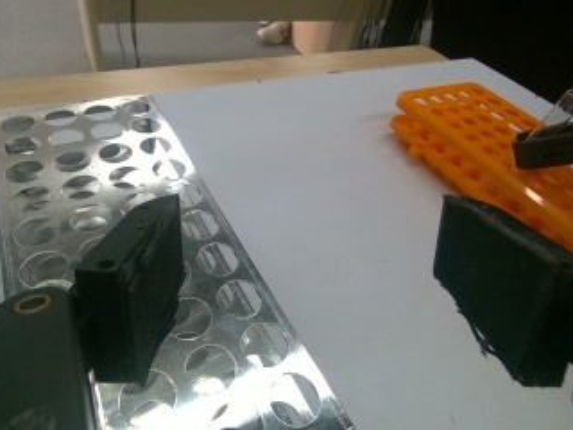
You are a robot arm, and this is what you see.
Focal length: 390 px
1. Work out whether the silver metal rack located at <72, 171> or the tube located at <572, 94> is the more distant one.
tube
2. What's the z-distance of the point at <520, 68> from the camera? Use metres. Leave out the unit.
1.130
3. quick q: the point at <369, 138> farther from cam than the point at <31, 42>?
nope
